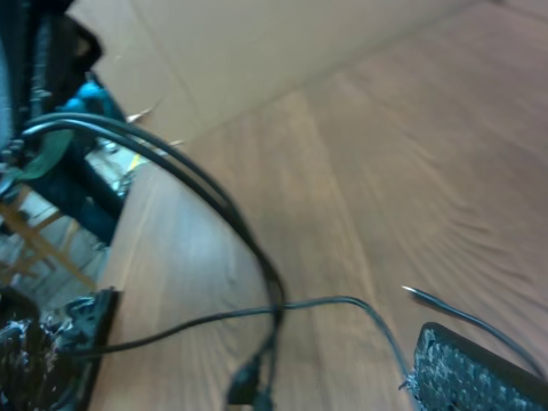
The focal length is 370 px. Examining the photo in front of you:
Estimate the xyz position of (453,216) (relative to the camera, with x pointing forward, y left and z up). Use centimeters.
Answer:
(41.7, -19.2, -1.2)

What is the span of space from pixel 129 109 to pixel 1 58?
697 mm

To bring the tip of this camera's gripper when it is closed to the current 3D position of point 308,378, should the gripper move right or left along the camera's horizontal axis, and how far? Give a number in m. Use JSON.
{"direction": "right", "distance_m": 0.041}

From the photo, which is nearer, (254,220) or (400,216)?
(400,216)

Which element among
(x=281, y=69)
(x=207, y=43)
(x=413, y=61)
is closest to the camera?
(x=413, y=61)

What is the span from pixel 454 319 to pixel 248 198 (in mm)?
344

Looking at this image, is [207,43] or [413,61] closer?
[413,61]

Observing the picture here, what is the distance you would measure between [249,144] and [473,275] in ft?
1.532

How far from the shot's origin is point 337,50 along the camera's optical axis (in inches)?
30.48

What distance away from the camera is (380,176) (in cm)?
50.7

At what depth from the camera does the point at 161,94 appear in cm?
77.8

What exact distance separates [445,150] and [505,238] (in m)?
0.155

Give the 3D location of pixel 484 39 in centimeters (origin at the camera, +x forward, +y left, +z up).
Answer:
(64.1, -34.5, 27.4)

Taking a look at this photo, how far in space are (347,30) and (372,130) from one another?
28.6 cm

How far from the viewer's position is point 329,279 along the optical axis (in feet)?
1.386

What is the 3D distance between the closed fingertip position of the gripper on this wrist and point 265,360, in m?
0.312

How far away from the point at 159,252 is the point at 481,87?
0.543 metres

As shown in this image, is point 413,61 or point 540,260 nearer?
point 540,260

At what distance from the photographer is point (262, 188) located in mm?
599

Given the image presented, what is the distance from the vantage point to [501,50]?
0.598 m

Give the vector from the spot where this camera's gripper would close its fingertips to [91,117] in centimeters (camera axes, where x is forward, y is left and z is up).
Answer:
(3.9, 5.9, 6.8)

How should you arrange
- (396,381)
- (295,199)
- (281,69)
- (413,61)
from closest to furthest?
(396,381), (295,199), (413,61), (281,69)

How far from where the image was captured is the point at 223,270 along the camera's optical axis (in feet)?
1.648

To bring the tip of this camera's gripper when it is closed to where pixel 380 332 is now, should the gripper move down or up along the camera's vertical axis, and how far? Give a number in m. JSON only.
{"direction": "down", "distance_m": 0.084}

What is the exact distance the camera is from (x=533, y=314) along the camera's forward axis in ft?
1.049

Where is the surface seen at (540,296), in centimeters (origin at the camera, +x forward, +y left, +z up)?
(32.7, -21.9, -7.5)

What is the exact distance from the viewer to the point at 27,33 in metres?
0.155
